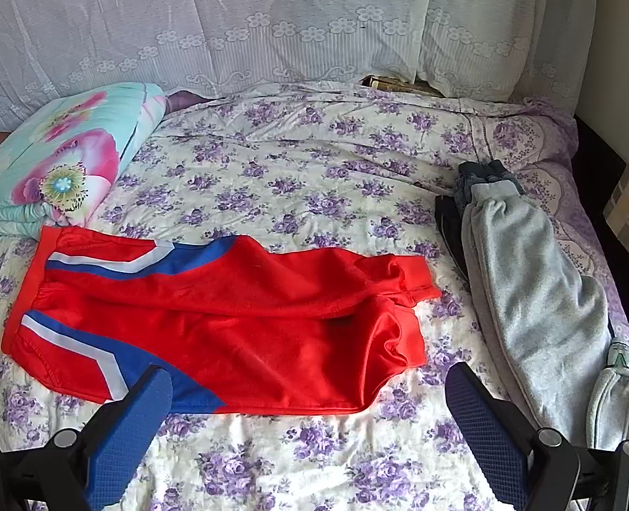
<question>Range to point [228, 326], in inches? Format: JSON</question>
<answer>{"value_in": 16.0}</answer>
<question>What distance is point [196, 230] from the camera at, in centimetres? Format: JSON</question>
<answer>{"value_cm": 52.7}</answer>
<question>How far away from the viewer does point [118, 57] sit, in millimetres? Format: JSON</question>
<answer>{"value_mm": 614}</answer>
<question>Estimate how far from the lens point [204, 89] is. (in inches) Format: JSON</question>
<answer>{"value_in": 28.4}</answer>
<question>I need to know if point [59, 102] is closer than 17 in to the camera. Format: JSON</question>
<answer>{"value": false}</answer>
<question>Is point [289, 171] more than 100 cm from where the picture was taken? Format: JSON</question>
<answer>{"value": false}</answer>
